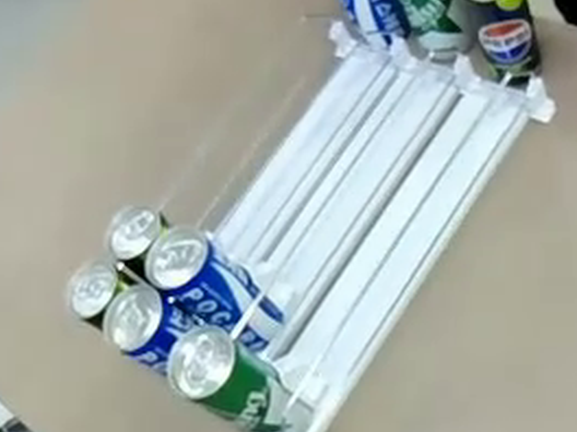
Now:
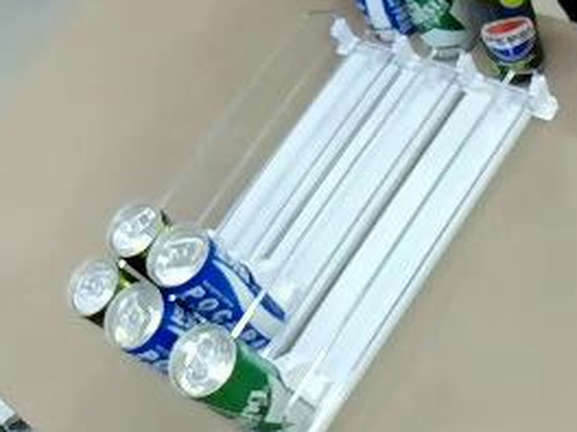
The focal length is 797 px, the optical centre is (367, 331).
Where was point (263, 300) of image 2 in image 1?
[261, 302]
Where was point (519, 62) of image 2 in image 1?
[516, 64]
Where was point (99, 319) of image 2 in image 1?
[98, 321]
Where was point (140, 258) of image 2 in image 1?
[139, 260]
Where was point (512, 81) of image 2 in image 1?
[509, 84]
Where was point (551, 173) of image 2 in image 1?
[549, 175]
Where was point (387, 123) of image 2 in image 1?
[385, 125]
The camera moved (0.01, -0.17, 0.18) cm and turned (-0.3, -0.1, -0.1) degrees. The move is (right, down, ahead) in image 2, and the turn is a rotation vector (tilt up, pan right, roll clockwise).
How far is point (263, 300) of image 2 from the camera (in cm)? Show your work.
Same point in image 1: (261, 302)
Lens distortion: small
With the camera's turn undone = (261, 302) rotated by (0.3, 0.1, 0.1) degrees = (262, 298)
Disparity in y = 298 − 300 = -2 px, too small to triangulate
Depth by eye ≈ 64.3 cm
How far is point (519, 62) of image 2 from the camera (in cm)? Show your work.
Same point in image 1: (516, 64)
Lens distortion: too large to triangulate
Depth by eye ≈ 65.9 cm
